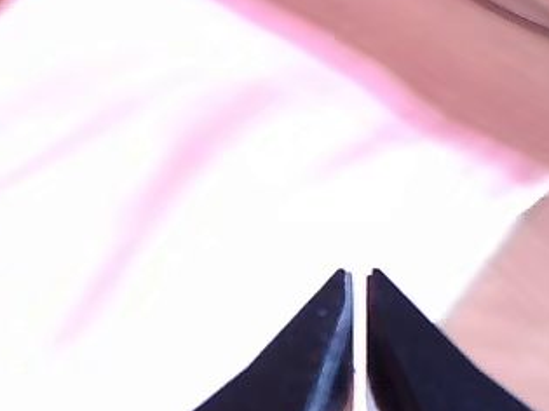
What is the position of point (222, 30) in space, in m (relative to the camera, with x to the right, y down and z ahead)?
(-0.024, -0.080, 0.359)

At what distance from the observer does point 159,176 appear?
31.5cm

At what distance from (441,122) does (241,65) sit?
9.3 centimetres

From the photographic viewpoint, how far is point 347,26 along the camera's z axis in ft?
1.155

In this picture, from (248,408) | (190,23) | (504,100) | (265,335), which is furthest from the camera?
(190,23)

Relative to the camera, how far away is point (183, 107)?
1.099 feet

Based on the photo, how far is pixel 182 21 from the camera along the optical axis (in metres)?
0.365

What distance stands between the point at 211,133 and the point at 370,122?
2.57 inches

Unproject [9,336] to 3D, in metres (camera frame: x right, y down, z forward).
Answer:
(-0.089, 0.044, 0.283)

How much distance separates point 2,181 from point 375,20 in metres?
0.172

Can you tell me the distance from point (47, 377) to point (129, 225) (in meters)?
0.060

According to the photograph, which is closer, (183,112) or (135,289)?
(135,289)

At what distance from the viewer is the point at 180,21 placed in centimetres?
36.5

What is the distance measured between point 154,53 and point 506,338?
19.7cm

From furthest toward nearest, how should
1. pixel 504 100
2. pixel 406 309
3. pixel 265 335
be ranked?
pixel 504 100
pixel 265 335
pixel 406 309

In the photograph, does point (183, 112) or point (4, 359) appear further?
point (183, 112)

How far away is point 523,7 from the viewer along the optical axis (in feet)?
1.137

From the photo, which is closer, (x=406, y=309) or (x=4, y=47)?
(x=406, y=309)

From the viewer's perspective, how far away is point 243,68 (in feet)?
1.129

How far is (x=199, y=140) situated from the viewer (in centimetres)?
32.3

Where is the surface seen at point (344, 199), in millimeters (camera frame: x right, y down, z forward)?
(26, -2, 299)

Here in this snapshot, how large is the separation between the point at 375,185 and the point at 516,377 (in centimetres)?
8.8

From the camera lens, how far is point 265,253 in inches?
11.40
